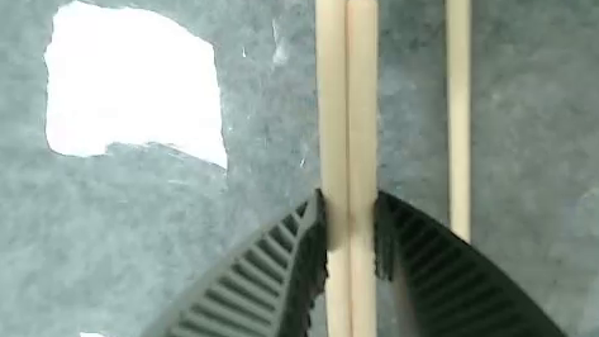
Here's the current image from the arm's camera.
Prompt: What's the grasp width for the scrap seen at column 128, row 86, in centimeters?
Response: 4.6 cm

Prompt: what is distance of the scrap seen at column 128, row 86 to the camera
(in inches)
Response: 6.3 in

